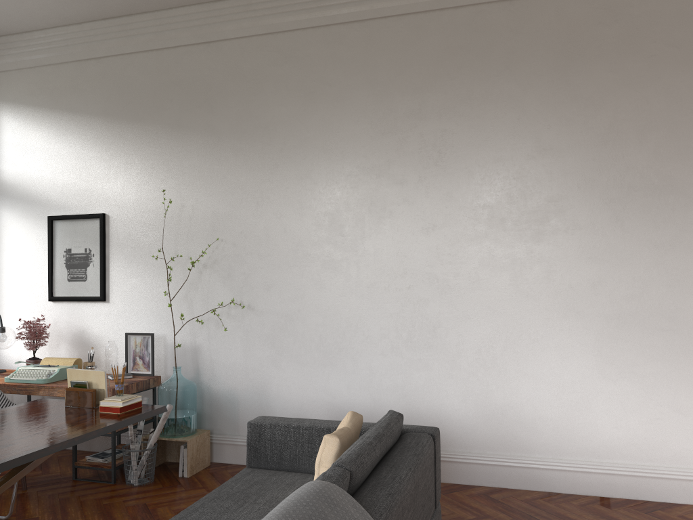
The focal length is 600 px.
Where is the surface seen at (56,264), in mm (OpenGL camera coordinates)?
(-2757, 83, -5704)

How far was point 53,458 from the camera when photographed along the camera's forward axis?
17.5 feet

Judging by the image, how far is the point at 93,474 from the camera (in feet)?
16.0

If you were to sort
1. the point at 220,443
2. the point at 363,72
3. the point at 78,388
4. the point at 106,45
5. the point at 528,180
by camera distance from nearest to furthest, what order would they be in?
1. the point at 78,388
2. the point at 528,180
3. the point at 363,72
4. the point at 220,443
5. the point at 106,45

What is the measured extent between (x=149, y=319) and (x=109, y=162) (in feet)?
4.96

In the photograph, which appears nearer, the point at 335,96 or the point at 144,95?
the point at 335,96

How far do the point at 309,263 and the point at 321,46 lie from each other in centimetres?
179

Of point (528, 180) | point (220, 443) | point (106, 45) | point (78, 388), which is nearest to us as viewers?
point (78, 388)

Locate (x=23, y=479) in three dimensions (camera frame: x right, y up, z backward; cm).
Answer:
(-244, -156, -453)

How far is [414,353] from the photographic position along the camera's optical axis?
4.70 metres

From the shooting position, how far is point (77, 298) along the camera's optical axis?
561 cm

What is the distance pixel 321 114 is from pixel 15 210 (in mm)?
3244

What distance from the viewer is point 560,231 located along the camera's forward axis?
439 cm

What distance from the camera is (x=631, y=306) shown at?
14.0 ft

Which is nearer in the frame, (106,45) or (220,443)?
(220,443)

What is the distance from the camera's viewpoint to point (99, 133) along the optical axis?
559cm

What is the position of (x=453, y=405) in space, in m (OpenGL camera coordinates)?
(0.82, -1.02, -4.61)

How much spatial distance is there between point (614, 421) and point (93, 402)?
3.57m

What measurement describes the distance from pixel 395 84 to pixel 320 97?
2.08ft

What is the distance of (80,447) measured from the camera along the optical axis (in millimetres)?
5608

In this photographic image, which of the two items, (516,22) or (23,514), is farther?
(516,22)

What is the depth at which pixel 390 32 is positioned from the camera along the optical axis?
15.7ft

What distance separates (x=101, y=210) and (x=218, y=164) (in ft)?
4.16
